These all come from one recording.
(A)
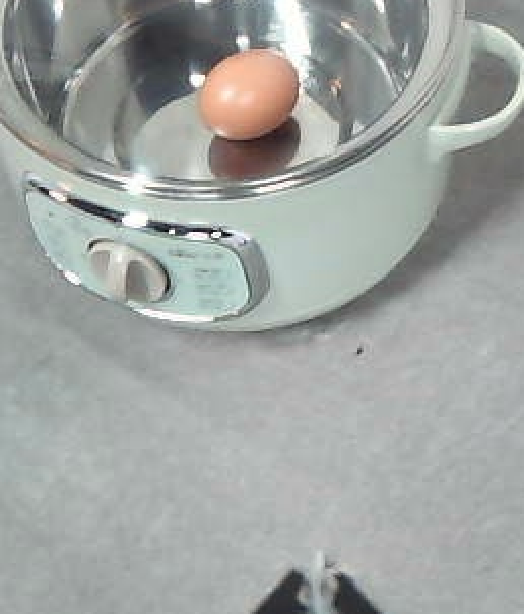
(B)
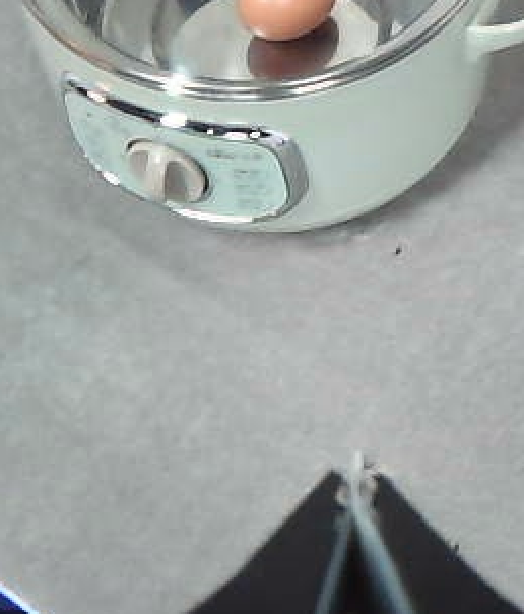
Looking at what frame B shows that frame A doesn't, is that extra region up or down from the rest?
down
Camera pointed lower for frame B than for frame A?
yes
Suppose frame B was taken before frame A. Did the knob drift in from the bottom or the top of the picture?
the top
